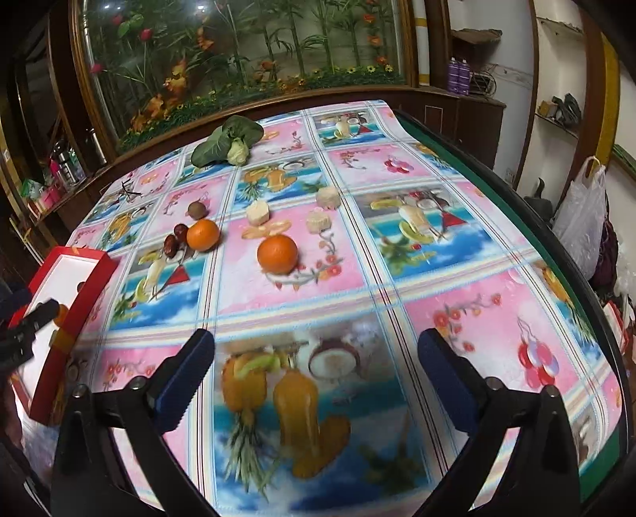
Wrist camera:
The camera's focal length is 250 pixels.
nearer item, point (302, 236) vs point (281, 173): point (302, 236)
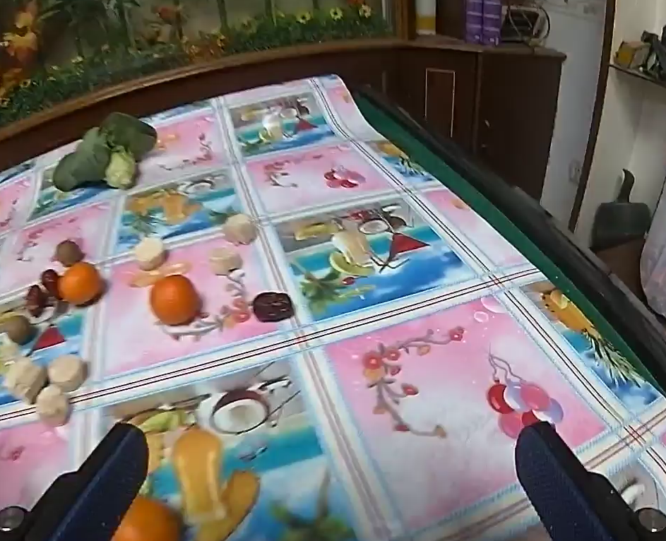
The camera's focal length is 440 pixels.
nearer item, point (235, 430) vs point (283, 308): point (235, 430)
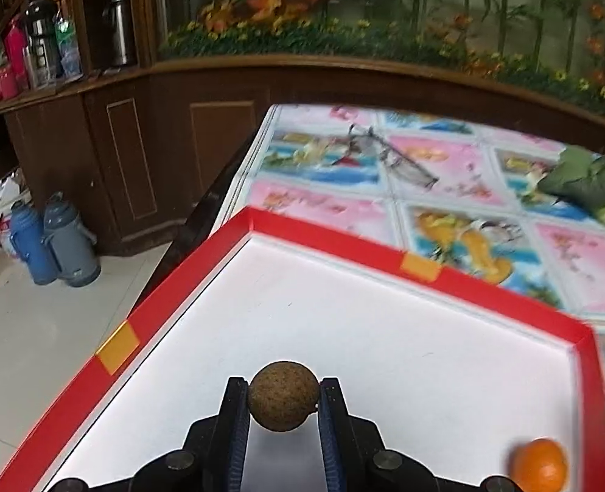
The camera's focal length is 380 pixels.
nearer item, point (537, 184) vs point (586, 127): point (537, 184)
